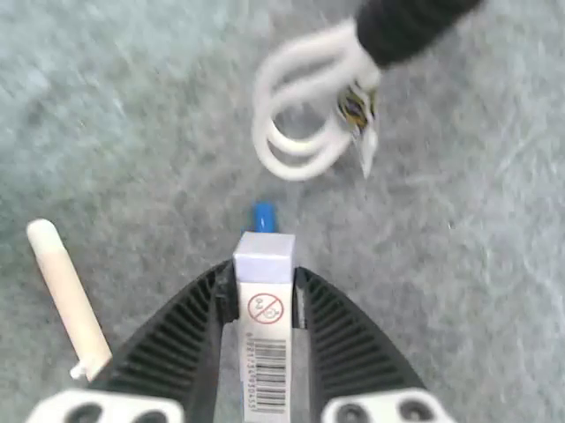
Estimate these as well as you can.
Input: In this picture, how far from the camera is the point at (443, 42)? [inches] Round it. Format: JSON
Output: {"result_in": 9}
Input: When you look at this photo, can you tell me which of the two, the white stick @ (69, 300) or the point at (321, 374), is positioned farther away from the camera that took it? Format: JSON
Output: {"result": "white stick @ (69, 300)"}
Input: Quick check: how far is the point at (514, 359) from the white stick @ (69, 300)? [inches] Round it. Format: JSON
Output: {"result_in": 9}
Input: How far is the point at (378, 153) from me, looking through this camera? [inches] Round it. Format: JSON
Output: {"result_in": 8}
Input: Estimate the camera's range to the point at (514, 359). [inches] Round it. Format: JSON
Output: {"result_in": 8}
